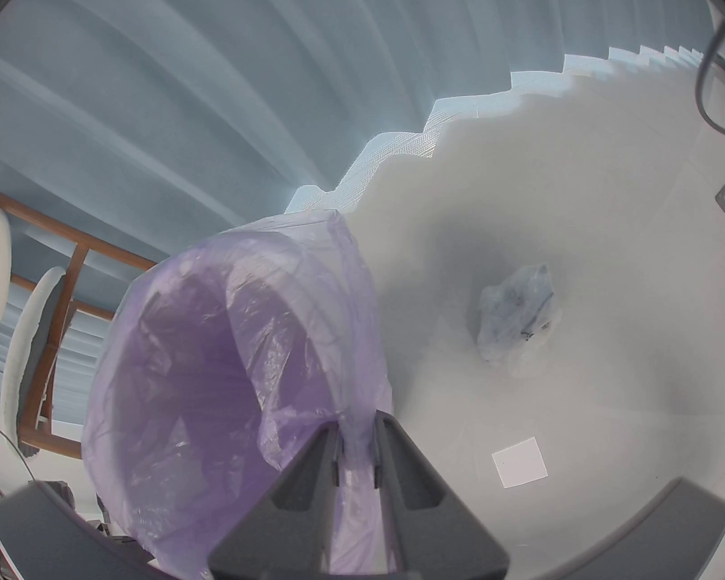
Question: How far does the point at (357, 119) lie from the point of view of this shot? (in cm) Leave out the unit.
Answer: 43.6

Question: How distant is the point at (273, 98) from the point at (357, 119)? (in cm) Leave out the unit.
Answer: 19.5

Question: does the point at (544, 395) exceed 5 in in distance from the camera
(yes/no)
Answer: Yes

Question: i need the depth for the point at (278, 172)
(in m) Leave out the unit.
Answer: 0.492

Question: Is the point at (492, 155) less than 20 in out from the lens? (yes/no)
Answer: Yes

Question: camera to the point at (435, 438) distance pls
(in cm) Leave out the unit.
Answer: 24.4

